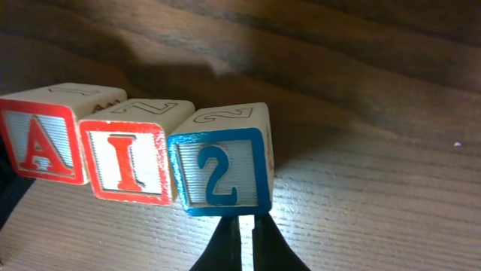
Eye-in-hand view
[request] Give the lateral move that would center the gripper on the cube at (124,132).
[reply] 35 millimeters to the left
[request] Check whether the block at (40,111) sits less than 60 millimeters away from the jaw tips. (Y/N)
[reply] N
